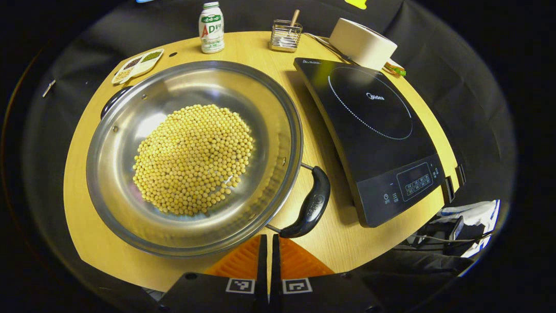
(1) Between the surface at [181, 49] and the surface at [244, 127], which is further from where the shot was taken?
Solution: the surface at [181, 49]
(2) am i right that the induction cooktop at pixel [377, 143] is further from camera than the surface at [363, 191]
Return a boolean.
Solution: true
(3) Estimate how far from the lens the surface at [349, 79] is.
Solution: 27.2 cm
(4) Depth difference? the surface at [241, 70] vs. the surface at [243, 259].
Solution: 11.3 cm
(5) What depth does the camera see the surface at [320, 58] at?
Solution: 39.0 cm
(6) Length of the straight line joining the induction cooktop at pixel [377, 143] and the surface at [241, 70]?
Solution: 23.2 cm
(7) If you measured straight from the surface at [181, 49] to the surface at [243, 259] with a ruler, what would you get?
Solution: 61.2 cm
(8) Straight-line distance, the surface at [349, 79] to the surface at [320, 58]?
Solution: 19.1 cm
